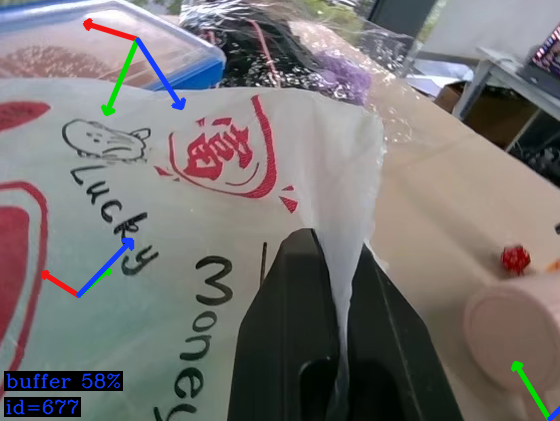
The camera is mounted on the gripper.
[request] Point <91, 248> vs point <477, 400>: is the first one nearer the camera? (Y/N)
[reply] Y
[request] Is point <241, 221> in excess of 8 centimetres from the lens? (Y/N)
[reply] Y
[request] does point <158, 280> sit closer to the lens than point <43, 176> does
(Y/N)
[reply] Y
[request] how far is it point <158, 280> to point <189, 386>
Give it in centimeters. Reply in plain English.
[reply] The distance from point <158, 280> to point <189, 386> is 3.0 centimetres.
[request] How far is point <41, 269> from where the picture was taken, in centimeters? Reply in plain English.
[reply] In camera coordinates, point <41, 269> has a depth of 10.9 centimetres.
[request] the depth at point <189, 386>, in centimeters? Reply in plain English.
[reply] Point <189, 386> lies at roughly 8.9 centimetres from the camera.
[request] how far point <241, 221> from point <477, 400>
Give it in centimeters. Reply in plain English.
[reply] The estimated distance from point <477, 400> to point <241, 221> is 24.2 centimetres.
